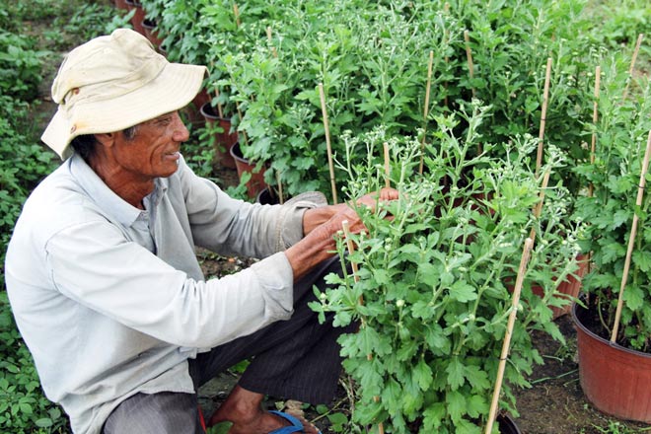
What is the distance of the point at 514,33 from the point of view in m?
3.83

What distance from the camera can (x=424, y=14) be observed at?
12.9 feet

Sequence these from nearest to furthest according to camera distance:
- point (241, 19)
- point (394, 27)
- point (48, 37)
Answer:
point (394, 27), point (241, 19), point (48, 37)

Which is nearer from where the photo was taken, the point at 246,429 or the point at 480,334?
the point at 480,334

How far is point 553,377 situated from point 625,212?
1108mm

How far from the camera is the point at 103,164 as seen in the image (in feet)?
8.49

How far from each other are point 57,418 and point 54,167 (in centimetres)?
263

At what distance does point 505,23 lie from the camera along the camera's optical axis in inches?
157

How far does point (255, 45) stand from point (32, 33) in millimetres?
5597

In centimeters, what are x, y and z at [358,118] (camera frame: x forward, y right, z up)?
(361, 17, 49)

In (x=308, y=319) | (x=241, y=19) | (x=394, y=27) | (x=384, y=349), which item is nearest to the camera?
(x=384, y=349)

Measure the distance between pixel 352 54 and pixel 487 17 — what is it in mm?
774

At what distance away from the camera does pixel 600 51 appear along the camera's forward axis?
11.5 ft

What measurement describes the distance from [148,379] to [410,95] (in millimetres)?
1904

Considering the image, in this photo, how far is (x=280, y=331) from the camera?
299 cm

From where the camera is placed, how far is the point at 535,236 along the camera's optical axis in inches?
111

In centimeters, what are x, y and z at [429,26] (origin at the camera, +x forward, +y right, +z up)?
(376, 55, 100)

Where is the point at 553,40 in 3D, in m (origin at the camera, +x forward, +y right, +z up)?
(3.76, 1.20, 0.92)

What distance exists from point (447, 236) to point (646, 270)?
3.30ft

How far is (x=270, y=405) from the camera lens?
3527 millimetres

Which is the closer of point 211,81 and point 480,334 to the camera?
point 480,334

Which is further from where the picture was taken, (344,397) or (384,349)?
(344,397)

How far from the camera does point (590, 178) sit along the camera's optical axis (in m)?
3.01
